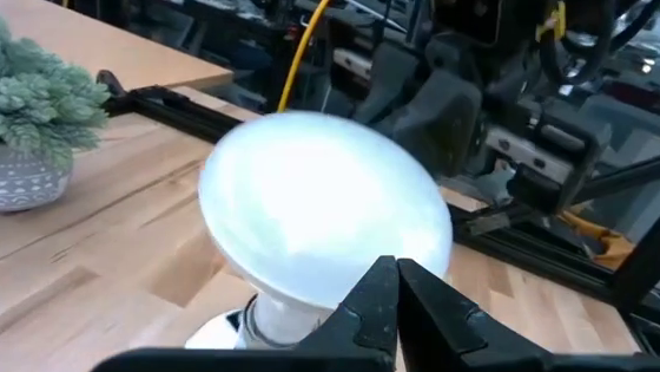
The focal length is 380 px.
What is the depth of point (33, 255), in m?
0.282
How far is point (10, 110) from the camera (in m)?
0.257
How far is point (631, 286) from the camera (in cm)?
48.6
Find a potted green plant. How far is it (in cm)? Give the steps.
Location: (38, 97)
Endpoints: (38, 45), (38, 204)
Size in the image = 204 − 45 = 159 px
True size ≈ 12.3 cm
Depth = focal length × true size ÷ size in the image = 380 × 12.3 ÷ 159 = 29.4 cm
